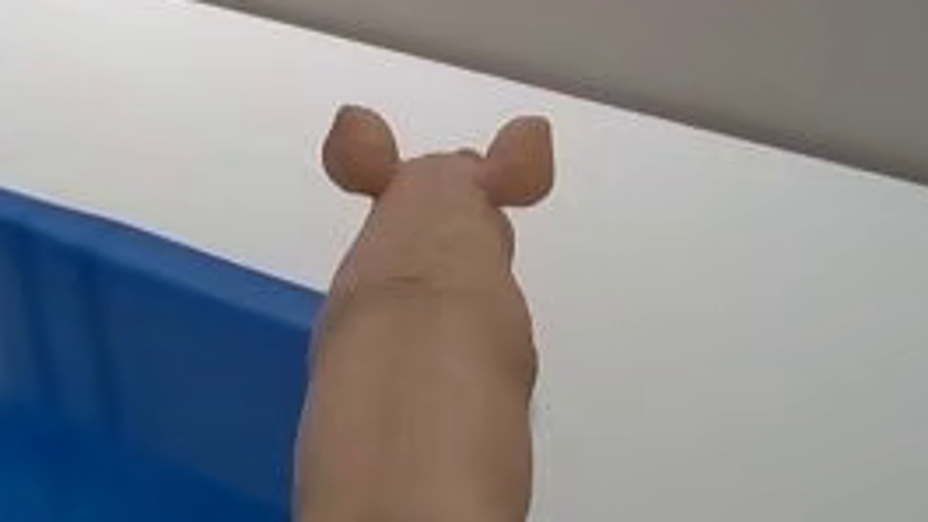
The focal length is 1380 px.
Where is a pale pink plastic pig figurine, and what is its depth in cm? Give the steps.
Pixel: (411, 387)
Edge pixels: (295, 475), (529, 489)
Span in pixels = sqrt((529 - 295)**2 + (489 - 475)**2) = 234 px
Real span ~ 2.7 cm
Distance = focal length * real span / span in pixels = 1380 * 2.7 / 234 = 15.9 cm
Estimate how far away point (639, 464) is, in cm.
38.9
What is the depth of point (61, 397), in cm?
39.5
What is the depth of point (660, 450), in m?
0.394
